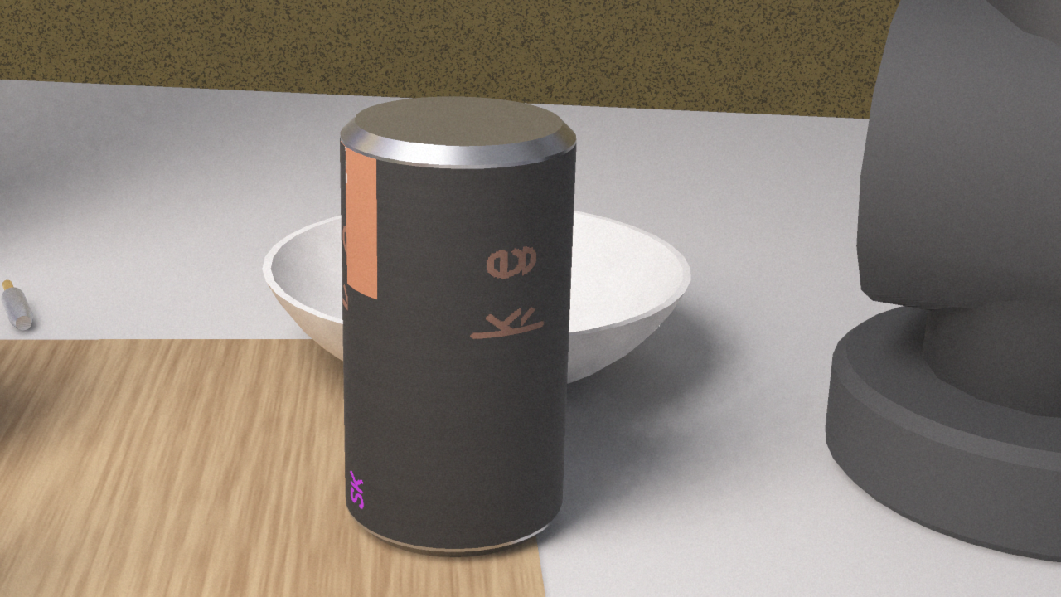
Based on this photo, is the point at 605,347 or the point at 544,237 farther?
the point at 605,347

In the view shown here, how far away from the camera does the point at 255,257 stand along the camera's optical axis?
688 mm

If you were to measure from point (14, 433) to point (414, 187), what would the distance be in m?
0.194

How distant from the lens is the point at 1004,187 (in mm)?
435

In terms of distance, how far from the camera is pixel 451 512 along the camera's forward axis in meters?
0.432

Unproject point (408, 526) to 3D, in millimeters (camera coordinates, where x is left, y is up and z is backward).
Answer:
(35, -65, -436)

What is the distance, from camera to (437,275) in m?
0.408

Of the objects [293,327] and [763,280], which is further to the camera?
[763,280]

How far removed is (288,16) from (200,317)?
8.350ft

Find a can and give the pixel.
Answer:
[456,320]

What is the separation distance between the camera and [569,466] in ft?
1.642

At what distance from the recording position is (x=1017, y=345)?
46.1 centimetres

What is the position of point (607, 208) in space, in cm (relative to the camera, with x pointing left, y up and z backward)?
(-3.9, 4.6, -77.5)

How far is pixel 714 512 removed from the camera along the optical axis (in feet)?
1.554

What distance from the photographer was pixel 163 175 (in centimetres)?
80.9

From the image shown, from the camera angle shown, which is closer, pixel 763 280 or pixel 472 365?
pixel 472 365

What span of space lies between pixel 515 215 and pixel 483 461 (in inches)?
2.81

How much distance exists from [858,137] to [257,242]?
401 millimetres
